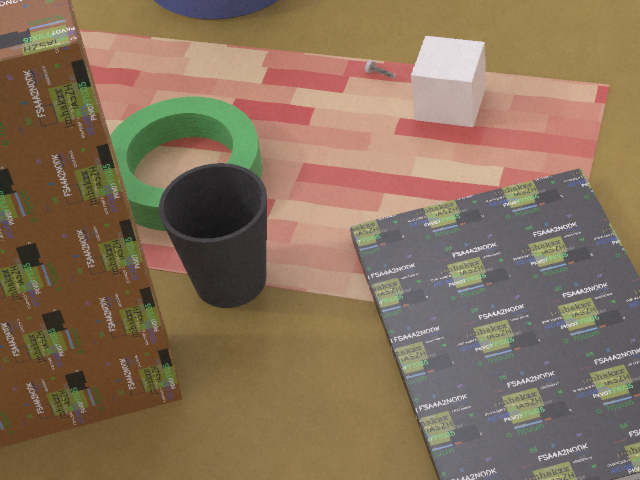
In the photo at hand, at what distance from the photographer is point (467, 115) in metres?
1.035

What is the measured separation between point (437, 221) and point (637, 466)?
0.737 feet

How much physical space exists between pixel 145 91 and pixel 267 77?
0.306ft

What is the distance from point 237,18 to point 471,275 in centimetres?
33.8

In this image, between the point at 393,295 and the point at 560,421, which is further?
the point at 393,295

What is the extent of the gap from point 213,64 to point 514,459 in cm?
42.9

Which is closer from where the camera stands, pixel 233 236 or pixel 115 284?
pixel 115 284

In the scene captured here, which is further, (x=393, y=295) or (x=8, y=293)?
(x=393, y=295)

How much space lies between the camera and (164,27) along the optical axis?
1157 millimetres

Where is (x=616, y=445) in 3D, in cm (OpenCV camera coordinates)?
(17.0, 11.8, 83.7)

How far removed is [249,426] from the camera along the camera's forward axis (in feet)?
2.913

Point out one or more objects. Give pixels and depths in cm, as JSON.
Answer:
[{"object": "block", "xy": [449, 81], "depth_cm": 101.6}]

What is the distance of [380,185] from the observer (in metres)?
1.013

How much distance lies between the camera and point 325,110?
1.071 metres

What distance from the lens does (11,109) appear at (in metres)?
0.713

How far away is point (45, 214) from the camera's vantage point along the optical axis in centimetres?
76.8

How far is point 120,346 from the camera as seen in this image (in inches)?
33.73

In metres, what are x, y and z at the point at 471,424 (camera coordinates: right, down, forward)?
(0.089, 0.108, 0.857)
